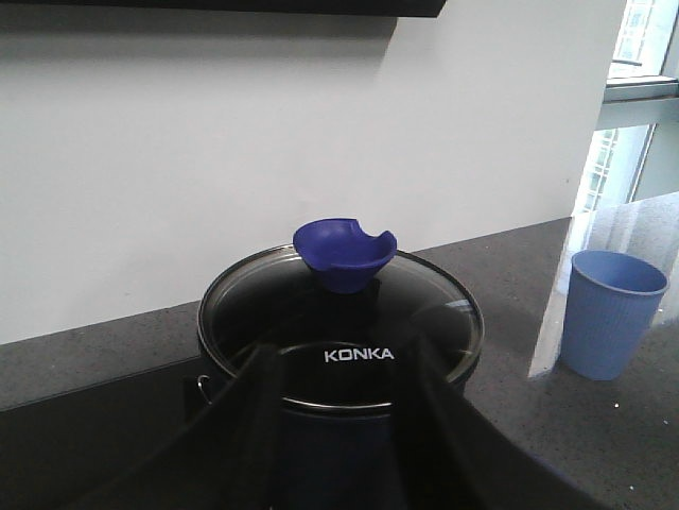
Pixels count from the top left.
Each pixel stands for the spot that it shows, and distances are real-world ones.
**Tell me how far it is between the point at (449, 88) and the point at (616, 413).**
The real-world distance between the point at (449, 88) and the point at (616, 413) is approximately 39.1 cm.

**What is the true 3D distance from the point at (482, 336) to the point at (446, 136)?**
In the real scene, the point at (482, 336) and the point at (446, 136) are separated by 41.1 cm, point to point.

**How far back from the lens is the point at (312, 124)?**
The distance between the lens and the point at (312, 124) is 56.1 cm.

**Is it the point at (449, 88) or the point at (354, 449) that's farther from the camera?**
For the point at (449, 88) versus the point at (354, 449), the deeper object is the point at (449, 88).

